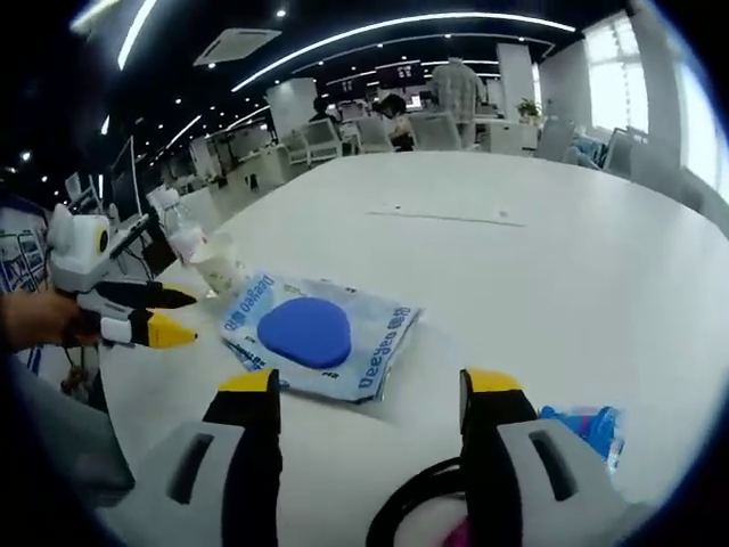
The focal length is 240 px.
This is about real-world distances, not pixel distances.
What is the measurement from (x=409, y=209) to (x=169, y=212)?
0.376 m

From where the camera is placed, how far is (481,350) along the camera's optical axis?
17.5 cm

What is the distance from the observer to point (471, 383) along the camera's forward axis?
3.33 inches

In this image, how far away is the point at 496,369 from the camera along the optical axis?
158 mm

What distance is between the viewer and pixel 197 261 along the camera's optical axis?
0.759ft

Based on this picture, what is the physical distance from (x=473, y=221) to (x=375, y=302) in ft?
0.689

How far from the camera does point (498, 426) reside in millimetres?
55

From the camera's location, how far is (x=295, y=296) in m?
0.251

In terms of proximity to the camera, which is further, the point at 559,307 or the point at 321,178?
the point at 321,178

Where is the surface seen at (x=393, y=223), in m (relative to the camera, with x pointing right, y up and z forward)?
(0.037, 0.070, 0.363)

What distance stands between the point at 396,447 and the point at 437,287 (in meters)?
0.160

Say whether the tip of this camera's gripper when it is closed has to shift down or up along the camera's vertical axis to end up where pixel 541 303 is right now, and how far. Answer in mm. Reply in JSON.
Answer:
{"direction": "up", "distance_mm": 21}

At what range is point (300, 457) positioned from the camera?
0.129m

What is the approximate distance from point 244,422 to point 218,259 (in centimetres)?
23.4

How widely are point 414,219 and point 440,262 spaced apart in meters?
0.116

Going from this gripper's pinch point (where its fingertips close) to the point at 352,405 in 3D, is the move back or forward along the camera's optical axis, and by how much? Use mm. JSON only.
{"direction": "forward", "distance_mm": 32}

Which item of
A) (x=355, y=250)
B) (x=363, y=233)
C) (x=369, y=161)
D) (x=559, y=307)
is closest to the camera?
(x=559, y=307)

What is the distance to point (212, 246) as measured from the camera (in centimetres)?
24.8

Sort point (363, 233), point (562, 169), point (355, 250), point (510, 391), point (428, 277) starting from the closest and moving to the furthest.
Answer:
1. point (510, 391)
2. point (428, 277)
3. point (355, 250)
4. point (363, 233)
5. point (562, 169)

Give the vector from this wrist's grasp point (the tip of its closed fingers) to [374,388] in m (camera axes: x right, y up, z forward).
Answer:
(-0.008, -0.025, 0.022)

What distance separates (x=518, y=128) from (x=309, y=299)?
3.046 m

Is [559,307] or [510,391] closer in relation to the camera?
[510,391]

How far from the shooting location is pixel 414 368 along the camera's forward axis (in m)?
0.176

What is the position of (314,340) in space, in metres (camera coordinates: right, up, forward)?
(-0.047, -0.062, 0.201)

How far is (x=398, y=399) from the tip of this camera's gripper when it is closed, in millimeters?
52

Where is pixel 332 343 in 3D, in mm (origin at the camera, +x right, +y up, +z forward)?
(-31, -63, 195)

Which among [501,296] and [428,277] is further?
[428,277]
